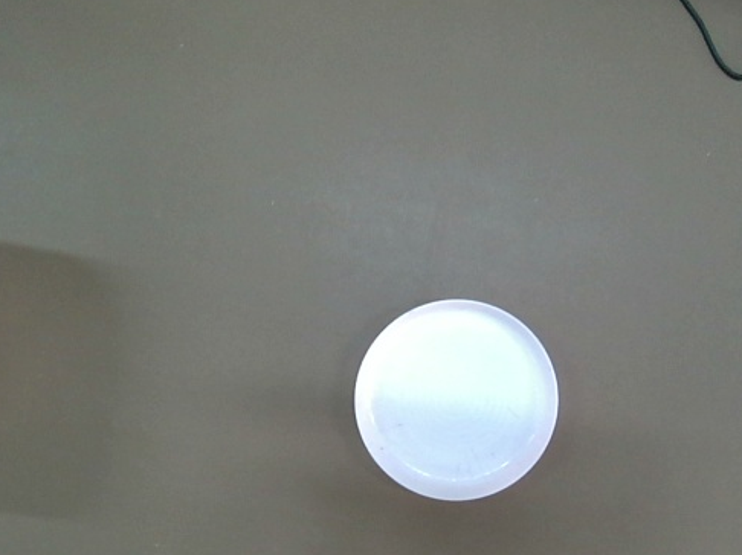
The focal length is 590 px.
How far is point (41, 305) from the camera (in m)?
0.556
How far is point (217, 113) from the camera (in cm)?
53.6
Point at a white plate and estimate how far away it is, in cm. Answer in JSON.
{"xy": [455, 384], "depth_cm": 55.3}
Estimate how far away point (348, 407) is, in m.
0.560
